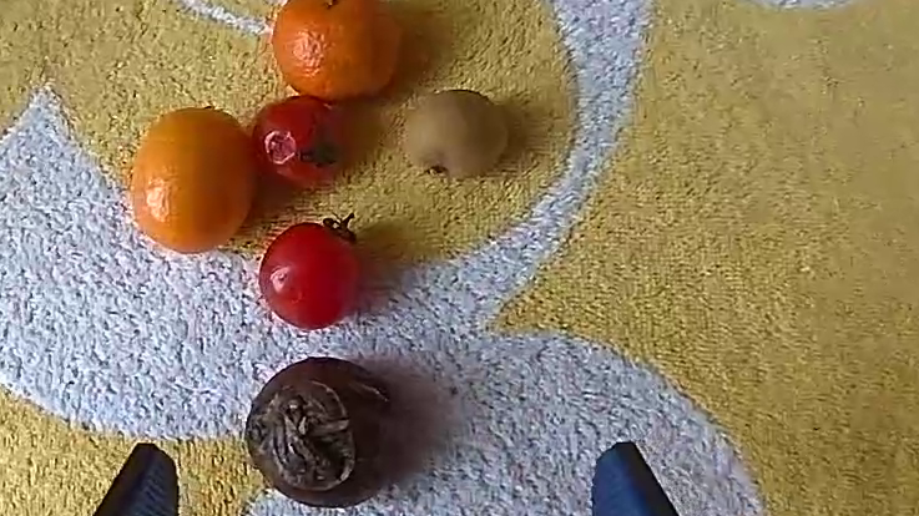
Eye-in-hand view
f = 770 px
Quick check: width of the kiwi? 3.1 cm.
Estimate the distance from the camera to the yellow towel. 20.4 cm.
I want to know how far the kiwi is from the camera. 21.3 cm.
Distance of the dark brown fruit from the lens? 19.3 cm.
